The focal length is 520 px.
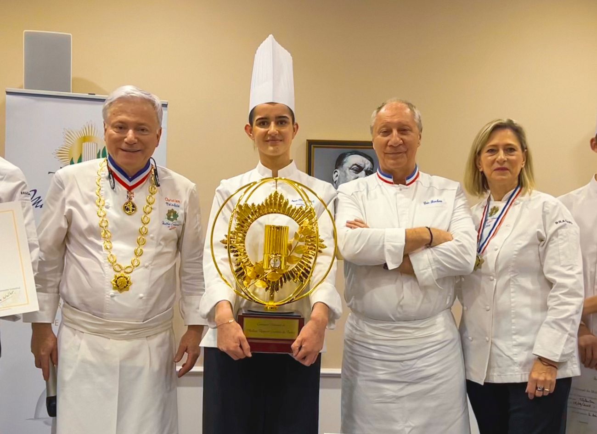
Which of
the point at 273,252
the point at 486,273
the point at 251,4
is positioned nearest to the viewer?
the point at 273,252

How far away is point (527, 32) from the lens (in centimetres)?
335

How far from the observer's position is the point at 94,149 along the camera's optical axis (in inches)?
113

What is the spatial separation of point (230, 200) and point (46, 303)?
0.75 metres

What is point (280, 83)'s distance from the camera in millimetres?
1841

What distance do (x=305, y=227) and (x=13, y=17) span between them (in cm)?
259

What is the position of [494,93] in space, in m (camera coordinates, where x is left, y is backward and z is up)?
(-1.26, -3.33, 0.79)

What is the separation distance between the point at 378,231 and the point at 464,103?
6.17 feet

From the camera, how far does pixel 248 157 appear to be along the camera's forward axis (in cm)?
323

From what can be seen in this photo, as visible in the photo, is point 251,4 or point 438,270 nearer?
point 438,270

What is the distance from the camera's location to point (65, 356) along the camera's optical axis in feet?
5.82

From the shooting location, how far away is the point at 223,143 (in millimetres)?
3215

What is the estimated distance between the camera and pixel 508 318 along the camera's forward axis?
187 cm

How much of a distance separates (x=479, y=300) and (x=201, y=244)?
107 cm

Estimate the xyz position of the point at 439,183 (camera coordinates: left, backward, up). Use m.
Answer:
(-0.55, -2.03, 0.13)

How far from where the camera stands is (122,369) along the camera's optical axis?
1768mm

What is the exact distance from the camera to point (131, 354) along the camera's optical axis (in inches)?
70.1

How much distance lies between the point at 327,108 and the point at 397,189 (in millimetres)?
1399

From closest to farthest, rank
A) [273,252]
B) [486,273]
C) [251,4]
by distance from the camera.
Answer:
[273,252] < [486,273] < [251,4]

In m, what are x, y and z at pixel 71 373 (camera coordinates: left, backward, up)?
(0.77, -1.76, -0.53)

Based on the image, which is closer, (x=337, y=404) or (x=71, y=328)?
(x=71, y=328)

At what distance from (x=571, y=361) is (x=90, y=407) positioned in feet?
5.45

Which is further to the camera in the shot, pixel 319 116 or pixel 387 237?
pixel 319 116
